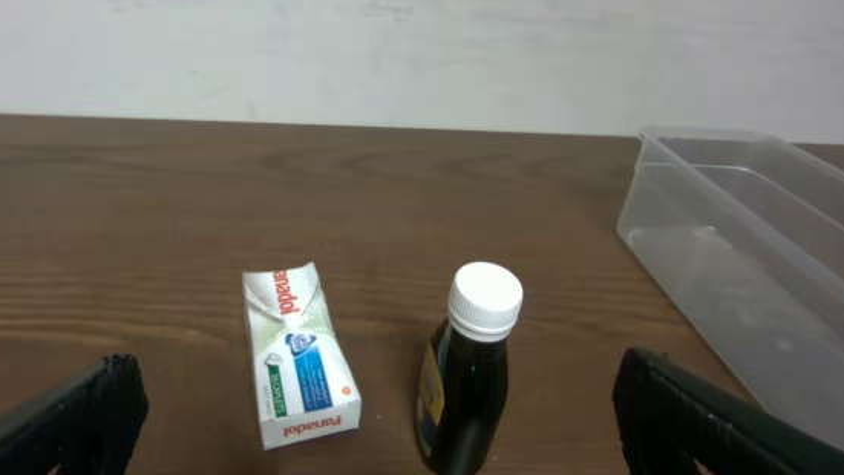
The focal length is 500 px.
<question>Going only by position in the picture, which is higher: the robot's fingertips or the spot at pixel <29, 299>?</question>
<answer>the spot at pixel <29, 299></answer>
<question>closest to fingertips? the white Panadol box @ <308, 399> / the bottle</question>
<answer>bottle</answer>
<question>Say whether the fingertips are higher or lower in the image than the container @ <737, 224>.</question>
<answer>lower</answer>
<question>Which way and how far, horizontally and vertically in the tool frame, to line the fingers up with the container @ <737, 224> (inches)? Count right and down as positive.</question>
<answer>9.2, 3.1</answer>
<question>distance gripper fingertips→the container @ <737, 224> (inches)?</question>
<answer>12.7</answer>
